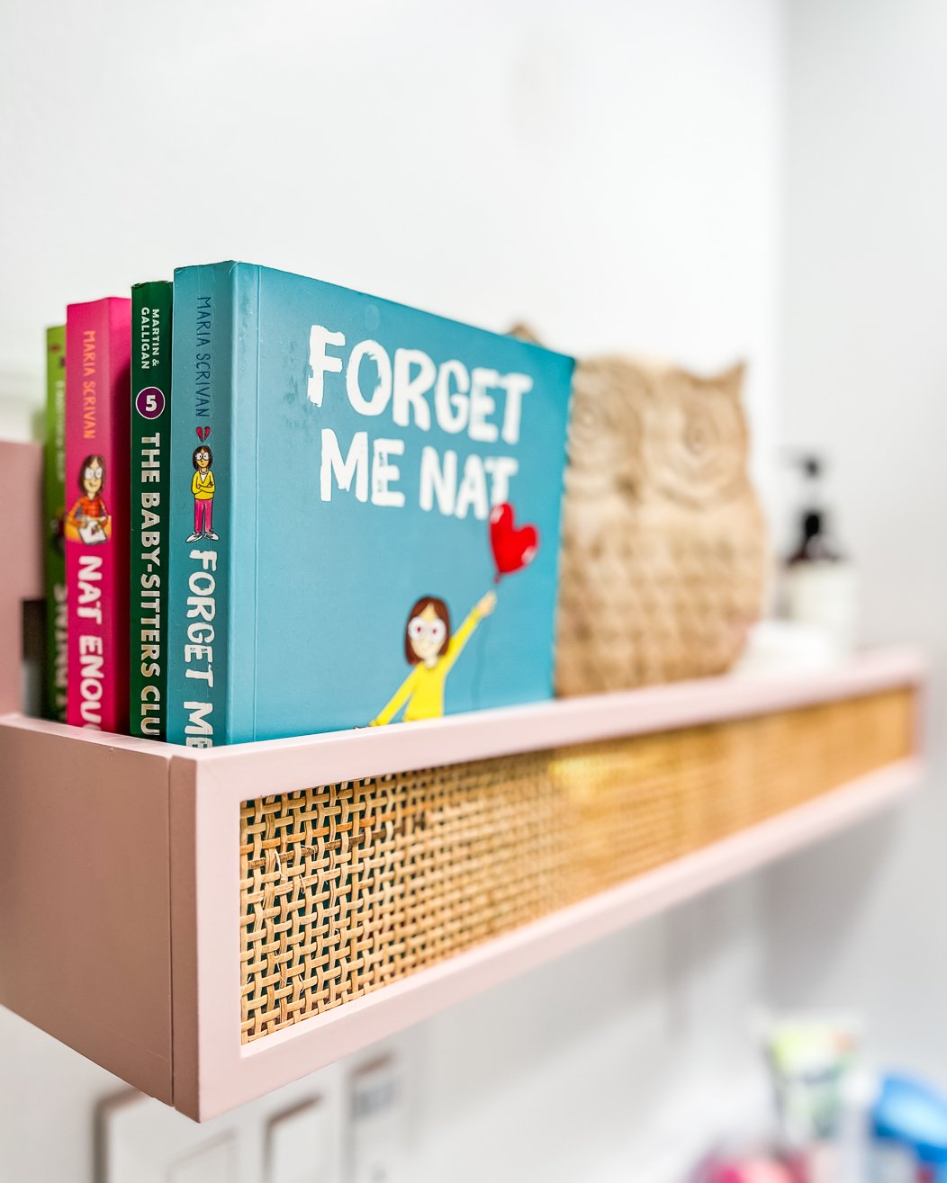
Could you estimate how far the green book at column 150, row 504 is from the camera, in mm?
476 mm

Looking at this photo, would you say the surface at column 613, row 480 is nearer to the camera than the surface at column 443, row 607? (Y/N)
N

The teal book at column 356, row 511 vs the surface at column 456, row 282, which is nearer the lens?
the teal book at column 356, row 511

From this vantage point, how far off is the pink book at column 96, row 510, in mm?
491 mm

